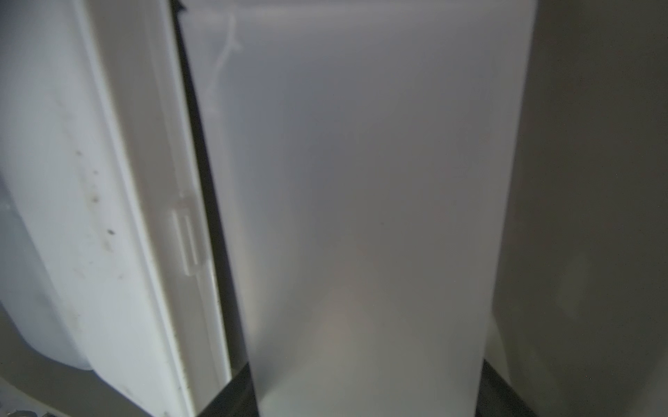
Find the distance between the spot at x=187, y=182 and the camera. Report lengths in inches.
about 3.3 in
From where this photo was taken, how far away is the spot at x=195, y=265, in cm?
about 9.3 cm
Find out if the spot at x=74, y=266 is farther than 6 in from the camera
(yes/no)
no
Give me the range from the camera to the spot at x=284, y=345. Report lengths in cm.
about 6.6 cm
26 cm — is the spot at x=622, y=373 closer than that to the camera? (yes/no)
yes
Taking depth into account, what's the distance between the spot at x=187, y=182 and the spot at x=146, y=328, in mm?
about 60 mm
